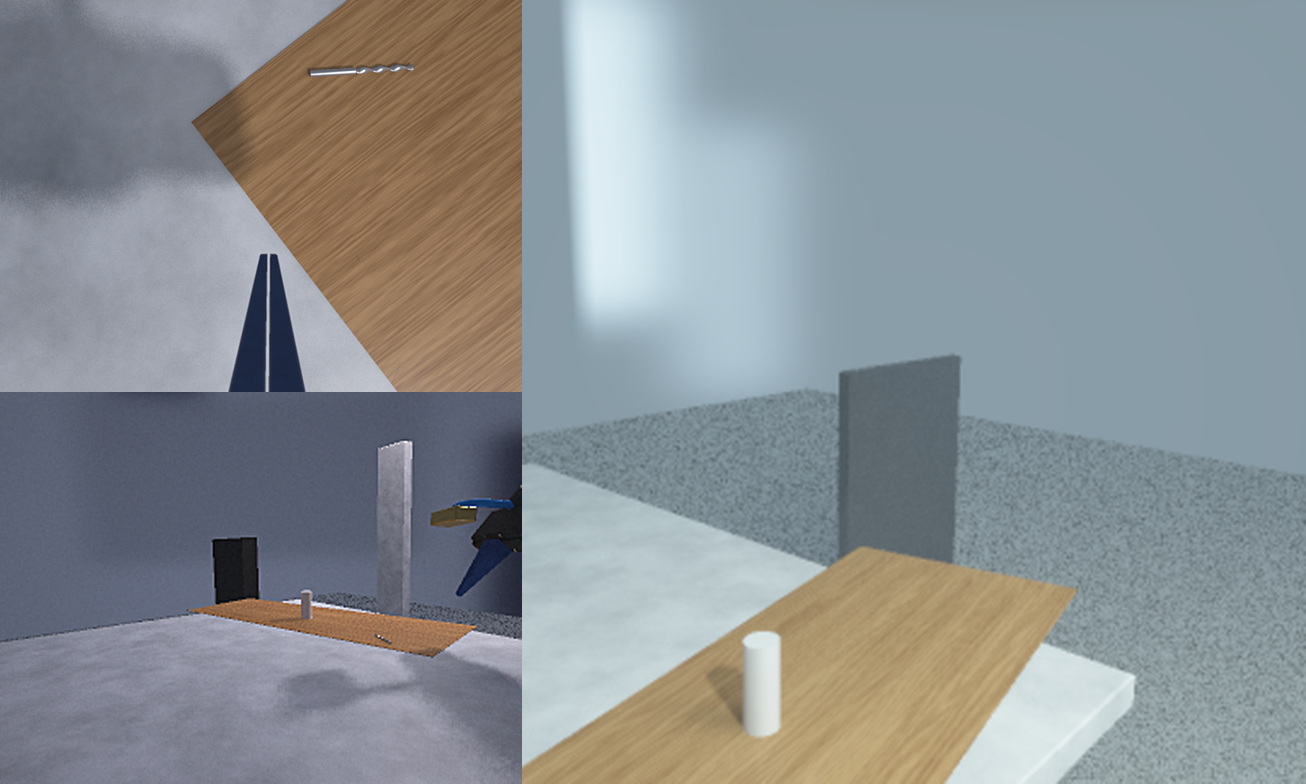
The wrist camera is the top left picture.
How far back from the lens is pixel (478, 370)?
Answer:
Roughly 184 millimeters.
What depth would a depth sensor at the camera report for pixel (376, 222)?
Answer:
Roughly 198 millimeters.
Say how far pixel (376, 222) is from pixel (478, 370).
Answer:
Roughly 98 millimeters.
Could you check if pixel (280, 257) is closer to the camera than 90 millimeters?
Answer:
No.
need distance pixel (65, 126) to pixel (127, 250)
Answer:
Roughly 96 millimeters.
